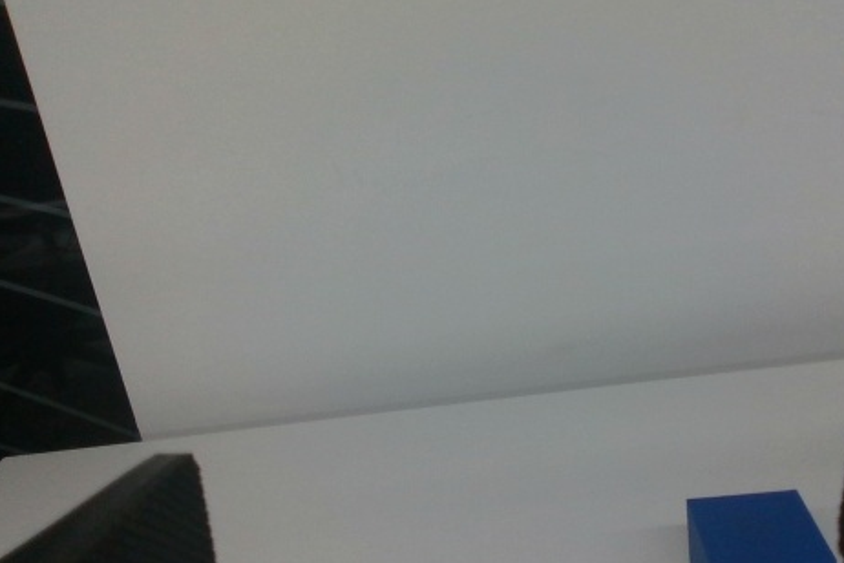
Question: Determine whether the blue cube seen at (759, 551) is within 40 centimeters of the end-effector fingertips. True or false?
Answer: True

